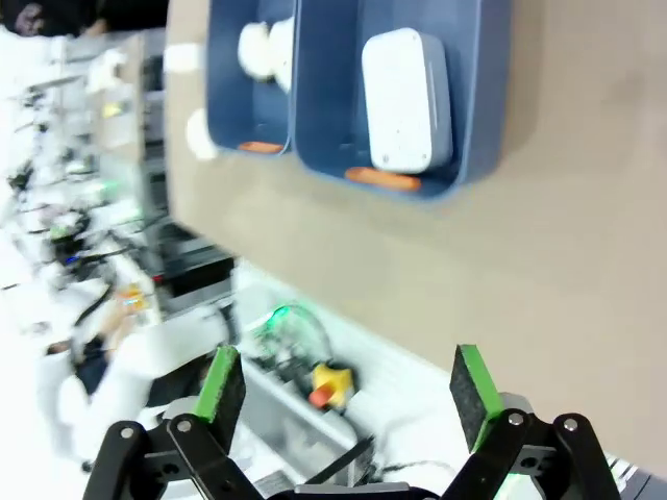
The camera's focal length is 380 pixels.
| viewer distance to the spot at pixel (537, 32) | 10.4 inches |
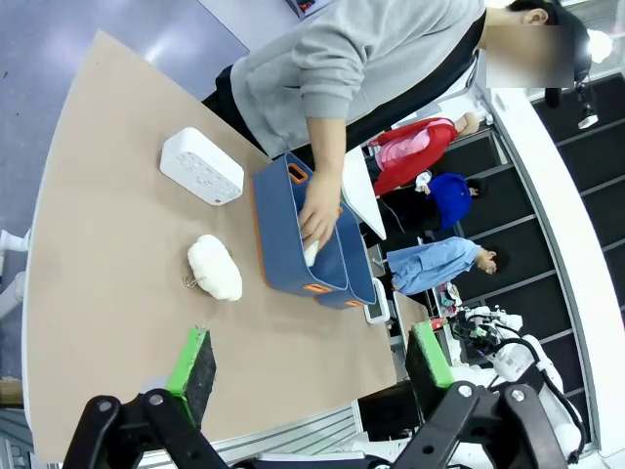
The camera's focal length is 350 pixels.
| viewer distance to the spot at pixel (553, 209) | 118.0 inches |
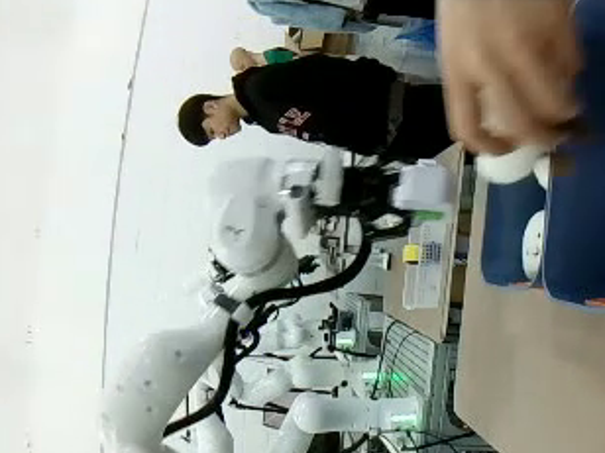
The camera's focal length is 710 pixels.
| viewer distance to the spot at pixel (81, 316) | 202.2 inches |
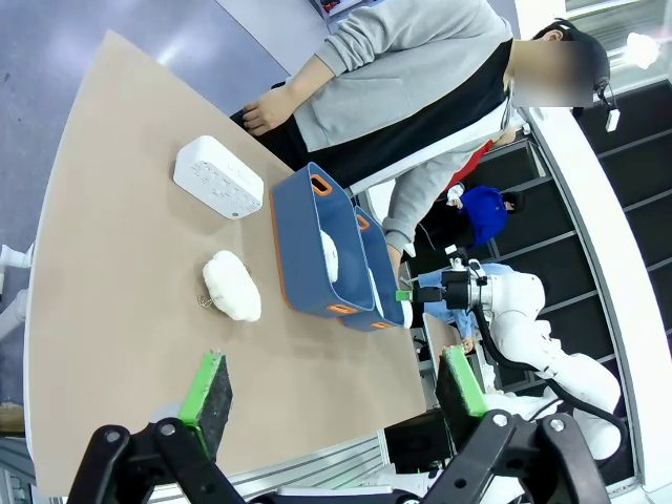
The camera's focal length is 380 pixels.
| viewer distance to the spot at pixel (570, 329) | 120.2 inches |
